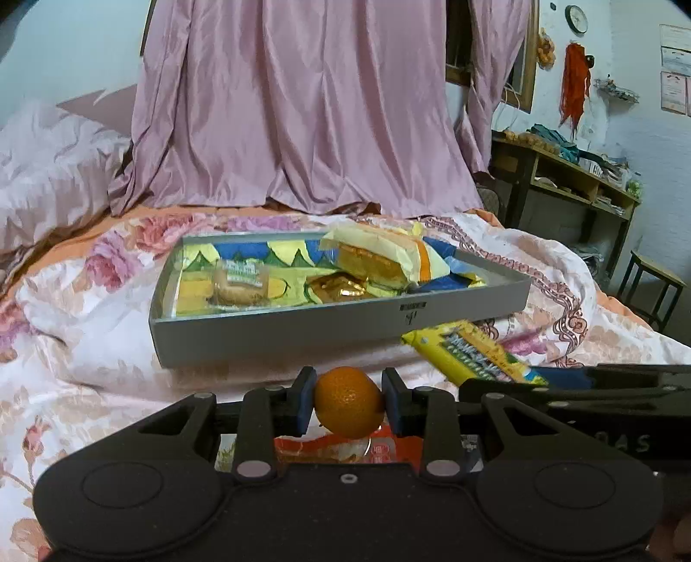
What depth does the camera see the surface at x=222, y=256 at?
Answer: 15.7 inches
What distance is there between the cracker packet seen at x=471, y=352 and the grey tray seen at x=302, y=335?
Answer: 4.2 inches
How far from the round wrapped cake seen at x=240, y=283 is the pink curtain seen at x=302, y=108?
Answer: 28.4 inches
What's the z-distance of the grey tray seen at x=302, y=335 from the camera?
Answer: 8.3 inches
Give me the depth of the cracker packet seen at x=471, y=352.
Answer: 7.1 inches
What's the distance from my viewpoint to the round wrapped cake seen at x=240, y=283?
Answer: 10.0 inches
